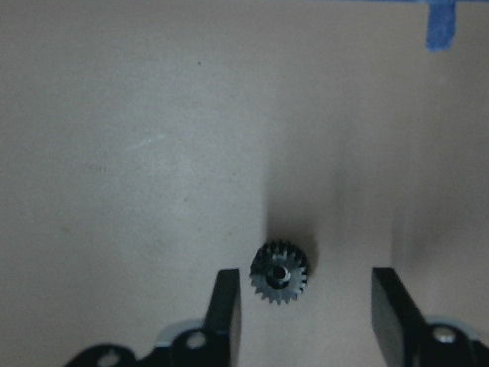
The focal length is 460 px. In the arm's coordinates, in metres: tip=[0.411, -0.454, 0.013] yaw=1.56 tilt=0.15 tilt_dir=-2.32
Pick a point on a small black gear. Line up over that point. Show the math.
Small black gear: pixel (279, 270)
Going straight down, the gripper lands at: (306, 286)
Gap right in the image ≈ -0.010 m
Gap up in the image ≈ 0.005 m
Image right, in the arm's axes = (cos(yaw), sin(yaw)) = (cos(1.56), sin(1.56)) = (0.011, 1.000)
Image up, in the arm's axes = (-sin(yaw), cos(yaw)) = (-1.000, 0.011)
Move = gap right · image right + gap up · image up = -0.010 · (0.011, 1.000) + 0.005 · (-1.000, 0.011) = (-0.005, -0.010) m
Goal = tip + move = (0.411, -0.454) + (-0.005, -0.010) = (0.406, -0.464) m
Distance to move = √((-0.005)² + (-0.010)²) = 0.011 m
Lined up already (within 0.02 m)? 0.011 < 0.02, so yes
